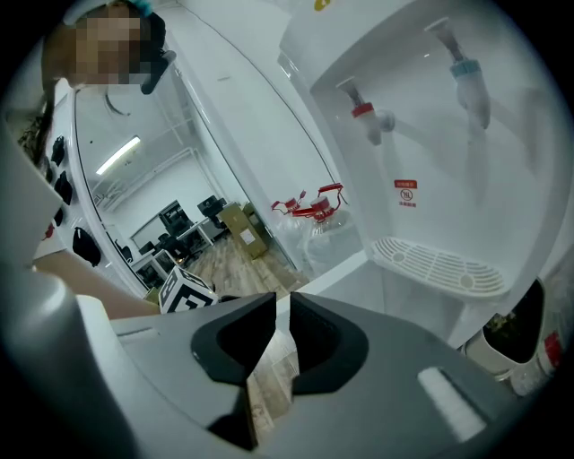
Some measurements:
Pixel column 300, row 231 is farther from the camera than pixel column 346, row 180 by 44 cm.
Checking pixel column 242, row 218 against pixel column 352, row 319, the farther from the camera turns out to be pixel column 242, row 218.
Relative to the camera, pixel column 374, row 177 sits at a depth of 18 cm.
Of pixel column 251, row 234 and pixel column 199, row 233, the shallower in depth is pixel column 251, row 234.
From pixel column 251, row 234 to pixel column 374, row 177 it is 142 cm.
